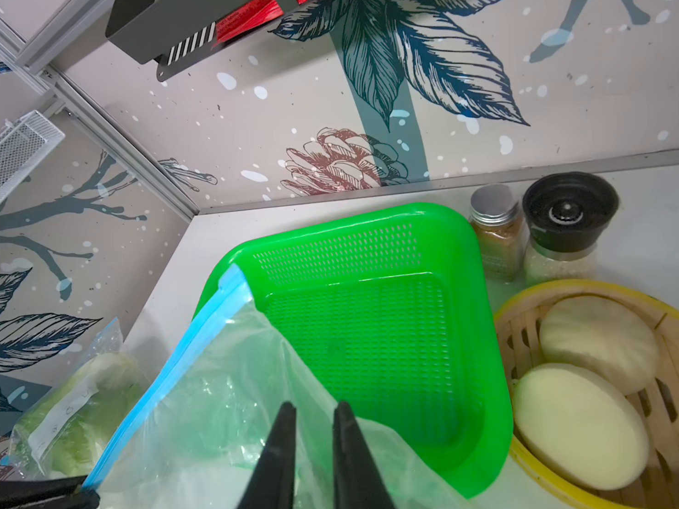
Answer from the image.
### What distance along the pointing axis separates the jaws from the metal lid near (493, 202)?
~22.9 cm

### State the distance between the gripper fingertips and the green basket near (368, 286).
~36.5 cm

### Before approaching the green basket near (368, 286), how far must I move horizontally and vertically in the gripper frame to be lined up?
8.2 cm to the right; 16.9 cm down

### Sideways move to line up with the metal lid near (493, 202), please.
17.9 cm to the right

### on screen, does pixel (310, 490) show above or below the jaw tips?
below

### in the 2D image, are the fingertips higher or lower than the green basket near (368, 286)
lower

